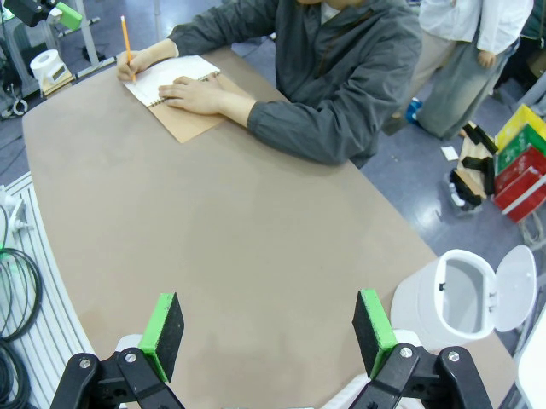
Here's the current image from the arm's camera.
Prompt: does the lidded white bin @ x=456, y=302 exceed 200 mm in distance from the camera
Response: yes

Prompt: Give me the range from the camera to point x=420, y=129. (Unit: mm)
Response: 2087 mm

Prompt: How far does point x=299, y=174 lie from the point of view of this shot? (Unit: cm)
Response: 59.5 cm

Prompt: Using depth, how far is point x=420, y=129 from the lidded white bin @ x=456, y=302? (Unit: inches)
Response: 77.8 in

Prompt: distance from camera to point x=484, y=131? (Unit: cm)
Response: 208.4 cm

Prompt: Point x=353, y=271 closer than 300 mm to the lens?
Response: no

